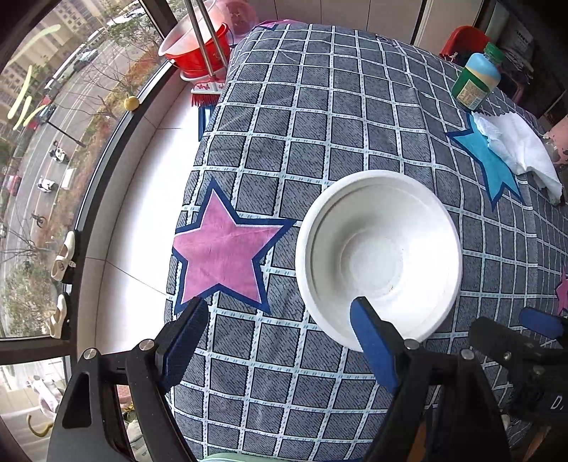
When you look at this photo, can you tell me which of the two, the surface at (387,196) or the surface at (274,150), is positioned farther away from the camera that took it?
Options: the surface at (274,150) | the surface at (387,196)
the surface at (274,150)
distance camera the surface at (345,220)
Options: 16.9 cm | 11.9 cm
16.9 cm
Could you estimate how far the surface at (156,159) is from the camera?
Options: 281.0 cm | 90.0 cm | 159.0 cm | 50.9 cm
90.0 cm
